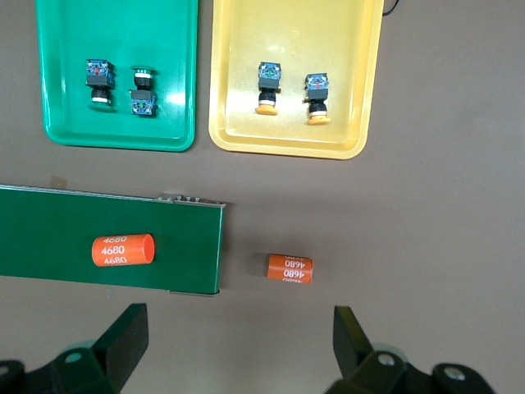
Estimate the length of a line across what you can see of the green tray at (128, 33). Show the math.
Real size ~ 25.1 cm
Opposite edges: (41, 75), (194, 75)
Size in pixels = 194 - 41 = 153 px
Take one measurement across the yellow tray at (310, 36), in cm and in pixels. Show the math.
Real size ~ 26.7 cm
Opposite edges: (211, 72), (373, 80)
Size in pixels = sqrt((373 - 211)**2 + (80 - 72)**2) = 162 px
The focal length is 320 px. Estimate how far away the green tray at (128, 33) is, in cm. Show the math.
Depth = focal length * real size / size in pixels = 320 * 25.1 / 153 = 52.5 cm
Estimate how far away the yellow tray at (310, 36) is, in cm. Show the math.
Depth = focal length * real size / size in pixels = 320 * 26.7 / 162 = 52.7 cm
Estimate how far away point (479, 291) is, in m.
0.608
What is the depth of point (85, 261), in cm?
52.2
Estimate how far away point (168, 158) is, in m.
0.561
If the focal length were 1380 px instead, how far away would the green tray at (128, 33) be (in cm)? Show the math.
Depth = focal length * real size / size in pixels = 1380 * 25.1 / 153 = 226.4 cm
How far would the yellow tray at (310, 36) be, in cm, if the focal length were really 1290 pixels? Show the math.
Depth = focal length * real size / size in pixels = 1290 * 26.7 / 162 = 212.6 cm
